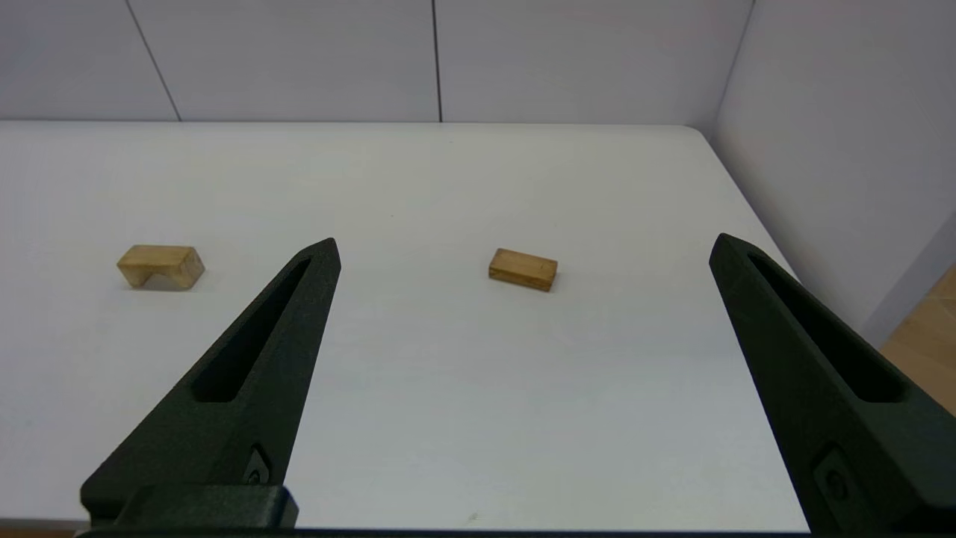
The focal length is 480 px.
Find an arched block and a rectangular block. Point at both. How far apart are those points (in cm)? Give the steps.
Arched block: pixel (160, 266), depth ≈ 42.2 cm
Rectangular block: pixel (523, 270), depth ≈ 42.9 cm
Offset in the image plane ≈ 32.0 cm
Depth offset = 42.9 - 42.2 = 0.7 cm
Total distance = √(offset in the image plane² + depth offset²) = √(32.0² + 0.7²) = 32.0 cm
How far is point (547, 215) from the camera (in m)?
0.517
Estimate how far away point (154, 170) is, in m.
0.605
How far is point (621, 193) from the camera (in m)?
0.549
